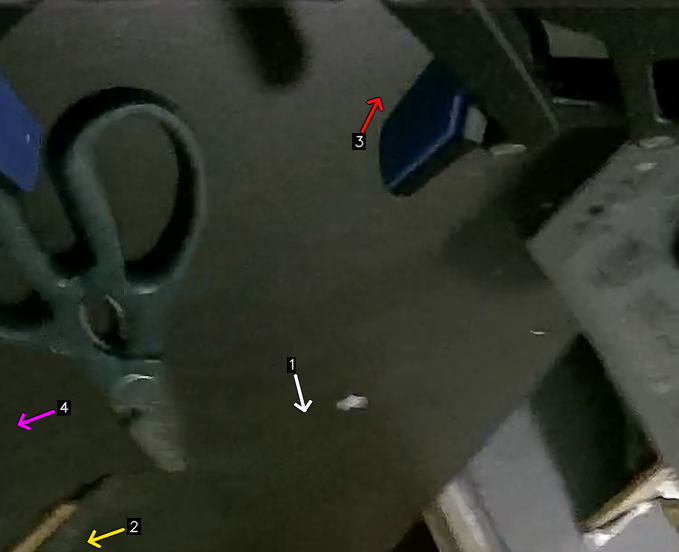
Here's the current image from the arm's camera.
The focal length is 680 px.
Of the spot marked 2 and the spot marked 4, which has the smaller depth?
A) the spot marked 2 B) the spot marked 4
B) the spot marked 4
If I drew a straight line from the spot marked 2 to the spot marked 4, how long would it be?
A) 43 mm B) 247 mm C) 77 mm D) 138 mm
D) 138 mm
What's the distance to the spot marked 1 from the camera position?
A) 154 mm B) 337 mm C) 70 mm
B) 337 mm
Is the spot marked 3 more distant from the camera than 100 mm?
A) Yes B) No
A) Yes
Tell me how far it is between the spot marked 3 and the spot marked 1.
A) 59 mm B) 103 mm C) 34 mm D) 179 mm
D) 179 mm
